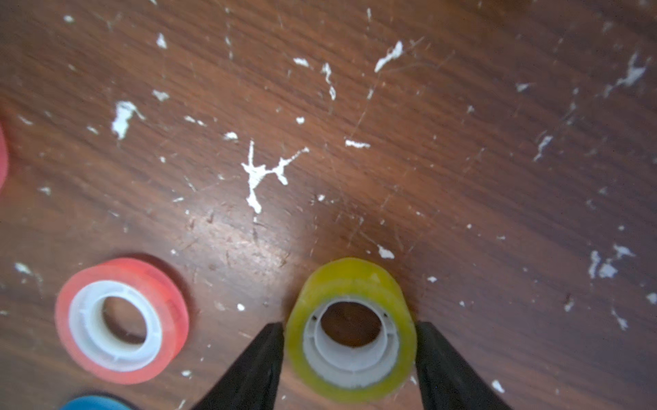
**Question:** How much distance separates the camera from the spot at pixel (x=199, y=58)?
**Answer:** Estimated at 3.5 in.

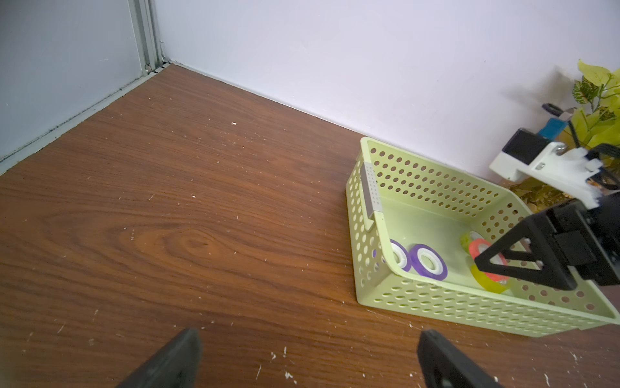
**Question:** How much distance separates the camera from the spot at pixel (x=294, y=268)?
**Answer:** Estimated at 9.6 in.

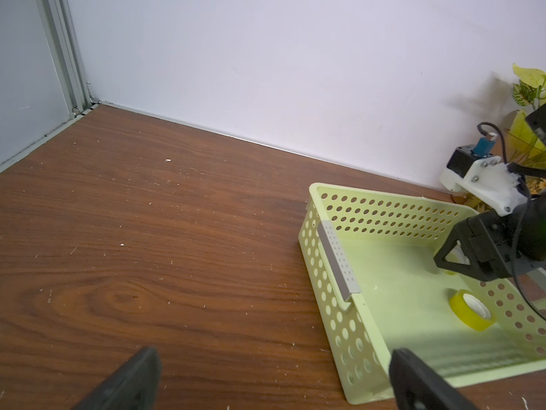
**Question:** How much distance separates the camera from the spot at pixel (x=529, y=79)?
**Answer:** Estimated at 16.8 in.

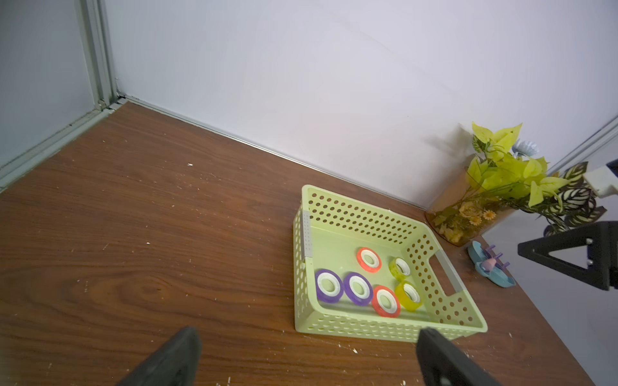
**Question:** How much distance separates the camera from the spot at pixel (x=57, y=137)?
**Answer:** Estimated at 13.4 in.

